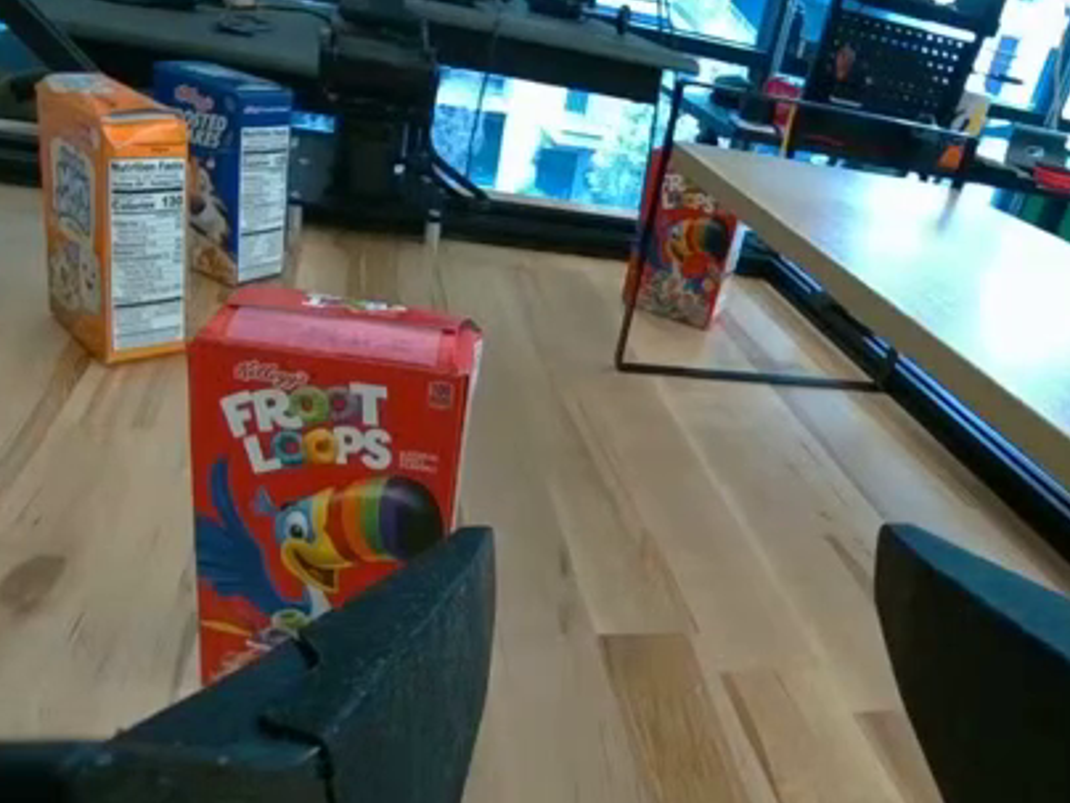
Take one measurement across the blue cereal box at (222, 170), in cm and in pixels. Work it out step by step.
Real size ≈ 12.8 cm
Opposite edges: (222, 67), (222, 279)
Size in the image = 279 − 67 = 212 px
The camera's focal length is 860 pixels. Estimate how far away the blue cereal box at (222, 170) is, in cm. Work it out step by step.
Distance = focal length × real size ÷ size in the image = 860 × 12.8 ÷ 212 = 51.9 cm
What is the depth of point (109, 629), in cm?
28.3
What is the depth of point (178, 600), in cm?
30.2
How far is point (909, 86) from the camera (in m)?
2.364
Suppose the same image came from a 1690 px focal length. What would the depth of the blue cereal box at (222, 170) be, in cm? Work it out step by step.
Distance = focal length × real size ÷ size in the image = 1690 × 12.8 ÷ 212 = 102.0 cm
